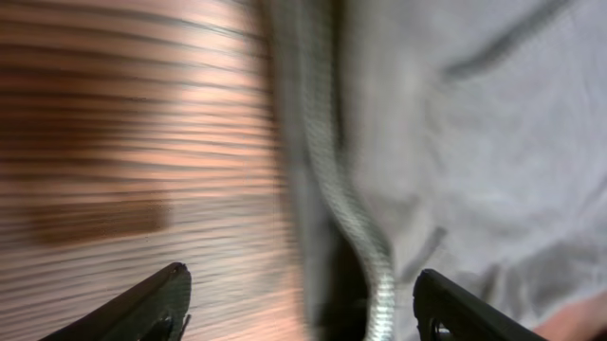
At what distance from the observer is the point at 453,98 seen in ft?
0.497

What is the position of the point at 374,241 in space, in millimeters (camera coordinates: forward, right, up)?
(160, 36, -36)

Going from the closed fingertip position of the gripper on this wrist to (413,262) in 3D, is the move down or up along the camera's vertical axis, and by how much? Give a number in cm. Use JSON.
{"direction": "down", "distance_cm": 2.1}

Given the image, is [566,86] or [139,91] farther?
[566,86]

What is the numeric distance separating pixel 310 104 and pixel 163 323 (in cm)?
8.5

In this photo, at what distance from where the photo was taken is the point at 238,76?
0.337ft

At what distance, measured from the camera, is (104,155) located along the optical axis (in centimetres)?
9.3

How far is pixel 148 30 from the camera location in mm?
87

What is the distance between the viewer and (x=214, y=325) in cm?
13.3

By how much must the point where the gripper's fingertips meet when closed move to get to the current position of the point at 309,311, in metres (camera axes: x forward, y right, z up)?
(0.061, 0.003, -0.038)

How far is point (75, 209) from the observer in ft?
0.310

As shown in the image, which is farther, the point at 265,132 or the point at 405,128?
the point at 405,128

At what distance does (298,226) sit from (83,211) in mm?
78

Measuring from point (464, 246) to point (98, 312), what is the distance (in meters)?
0.203

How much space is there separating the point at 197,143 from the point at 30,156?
0.147 feet

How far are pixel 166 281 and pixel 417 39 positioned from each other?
0.426 ft

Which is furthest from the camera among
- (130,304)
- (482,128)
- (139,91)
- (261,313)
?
(482,128)

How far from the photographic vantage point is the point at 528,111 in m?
0.183

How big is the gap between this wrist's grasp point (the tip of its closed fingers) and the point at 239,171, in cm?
4.5

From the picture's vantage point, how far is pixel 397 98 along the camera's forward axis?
0.446ft

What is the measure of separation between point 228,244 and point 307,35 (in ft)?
0.278

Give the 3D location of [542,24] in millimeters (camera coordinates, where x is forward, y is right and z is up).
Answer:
(162, 126, 78)

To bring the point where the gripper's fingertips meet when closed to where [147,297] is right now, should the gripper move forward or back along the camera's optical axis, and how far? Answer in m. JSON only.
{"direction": "back", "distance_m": 0.024}

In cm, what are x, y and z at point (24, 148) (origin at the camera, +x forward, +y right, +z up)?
(8.4, -7.7, 0.6)

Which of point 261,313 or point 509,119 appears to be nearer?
point 261,313

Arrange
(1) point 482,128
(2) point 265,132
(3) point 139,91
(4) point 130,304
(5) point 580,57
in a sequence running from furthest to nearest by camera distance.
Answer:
(5) point 580,57
(1) point 482,128
(2) point 265,132
(3) point 139,91
(4) point 130,304

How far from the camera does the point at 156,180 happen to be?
102mm
